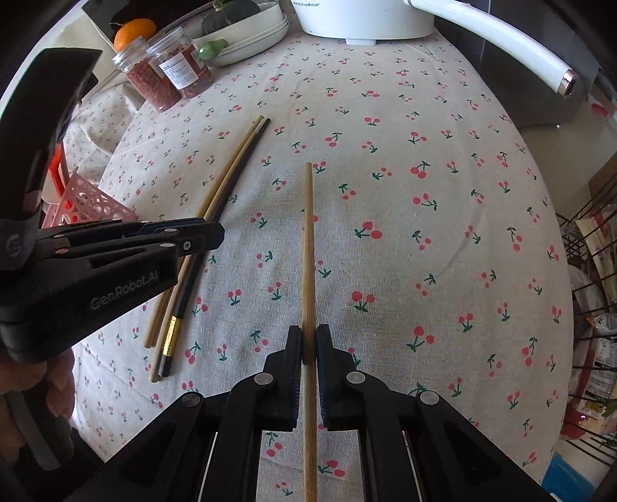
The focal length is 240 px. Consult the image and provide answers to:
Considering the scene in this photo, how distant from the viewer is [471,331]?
0.116m

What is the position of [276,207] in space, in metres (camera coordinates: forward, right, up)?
(0.168, -0.024, 0.047)

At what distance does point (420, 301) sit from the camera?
129 mm

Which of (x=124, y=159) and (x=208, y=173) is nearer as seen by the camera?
(x=208, y=173)

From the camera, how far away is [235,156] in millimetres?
186

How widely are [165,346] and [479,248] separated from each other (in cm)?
23.7

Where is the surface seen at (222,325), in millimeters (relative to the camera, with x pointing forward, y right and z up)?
(154, -61, -37)

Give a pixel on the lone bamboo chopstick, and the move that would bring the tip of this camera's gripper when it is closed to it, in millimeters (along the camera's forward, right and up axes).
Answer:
(308, 246), offset (16, -2, 52)

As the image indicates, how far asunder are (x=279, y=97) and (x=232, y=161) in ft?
0.328

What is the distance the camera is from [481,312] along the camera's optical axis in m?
0.117

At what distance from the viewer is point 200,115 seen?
23.0cm

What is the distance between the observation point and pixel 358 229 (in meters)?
0.150

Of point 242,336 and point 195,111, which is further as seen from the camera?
point 195,111

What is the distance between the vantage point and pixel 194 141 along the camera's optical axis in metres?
0.218

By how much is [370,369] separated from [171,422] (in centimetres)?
10.7

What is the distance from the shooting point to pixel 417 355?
0.122 metres

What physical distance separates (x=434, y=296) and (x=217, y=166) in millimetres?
208

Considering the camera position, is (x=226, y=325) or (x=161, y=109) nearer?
(x=226, y=325)
